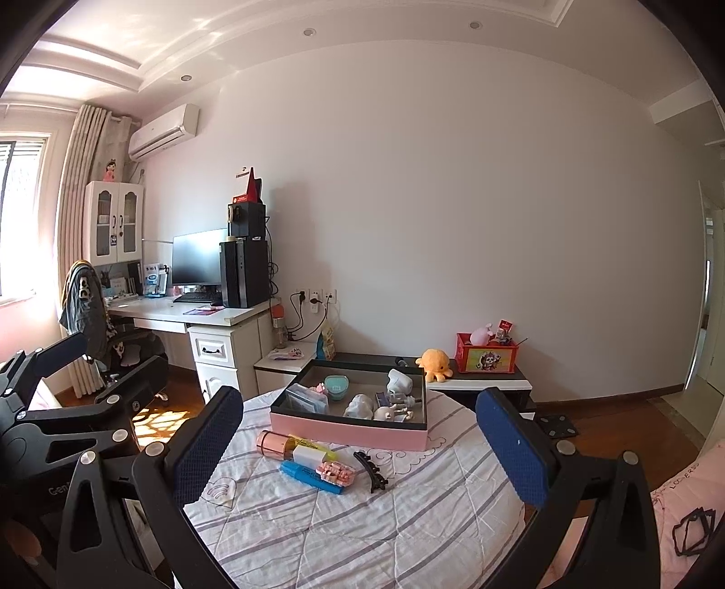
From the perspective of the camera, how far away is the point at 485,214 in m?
1.411

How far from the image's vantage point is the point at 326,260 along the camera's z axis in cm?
162.5

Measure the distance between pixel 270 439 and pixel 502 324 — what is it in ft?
4.830

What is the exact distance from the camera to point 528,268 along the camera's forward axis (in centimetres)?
141.7

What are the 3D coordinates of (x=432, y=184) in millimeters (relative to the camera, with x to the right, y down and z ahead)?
(425, -716, 1438)

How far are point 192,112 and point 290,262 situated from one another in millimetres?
1568

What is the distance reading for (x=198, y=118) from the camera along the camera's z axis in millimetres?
1591

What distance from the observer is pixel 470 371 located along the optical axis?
1384mm

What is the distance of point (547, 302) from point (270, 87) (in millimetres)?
2370

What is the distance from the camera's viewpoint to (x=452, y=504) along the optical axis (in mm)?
298

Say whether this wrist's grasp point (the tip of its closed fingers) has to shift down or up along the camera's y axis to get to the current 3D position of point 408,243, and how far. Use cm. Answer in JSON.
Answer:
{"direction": "up", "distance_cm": 41.0}

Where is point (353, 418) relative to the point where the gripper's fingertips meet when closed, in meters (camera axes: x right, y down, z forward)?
(-0.007, 0.143, 0.311)

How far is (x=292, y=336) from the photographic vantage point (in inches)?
68.03

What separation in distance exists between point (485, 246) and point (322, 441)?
1401 mm

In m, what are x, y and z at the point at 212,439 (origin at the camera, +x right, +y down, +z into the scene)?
(-0.051, 0.045, 0.081)

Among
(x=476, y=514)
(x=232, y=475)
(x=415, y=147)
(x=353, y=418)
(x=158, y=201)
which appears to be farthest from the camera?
(x=158, y=201)

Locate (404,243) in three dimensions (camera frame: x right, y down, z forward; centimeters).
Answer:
(26.5, -37.6, 153.0)

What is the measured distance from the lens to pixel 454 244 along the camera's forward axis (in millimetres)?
1480

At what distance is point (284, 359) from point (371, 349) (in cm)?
52.2

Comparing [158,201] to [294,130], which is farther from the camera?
[158,201]

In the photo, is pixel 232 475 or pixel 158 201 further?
pixel 158 201

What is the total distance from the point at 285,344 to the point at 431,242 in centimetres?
105.2

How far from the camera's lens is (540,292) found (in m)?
1.426

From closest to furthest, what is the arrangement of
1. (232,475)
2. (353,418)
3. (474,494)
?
(474,494) < (232,475) < (353,418)

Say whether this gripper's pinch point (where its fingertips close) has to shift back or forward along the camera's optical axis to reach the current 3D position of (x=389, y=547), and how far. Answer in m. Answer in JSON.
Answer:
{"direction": "forward", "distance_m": 0.110}

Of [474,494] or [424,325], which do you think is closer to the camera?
[474,494]

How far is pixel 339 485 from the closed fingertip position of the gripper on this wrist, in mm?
293
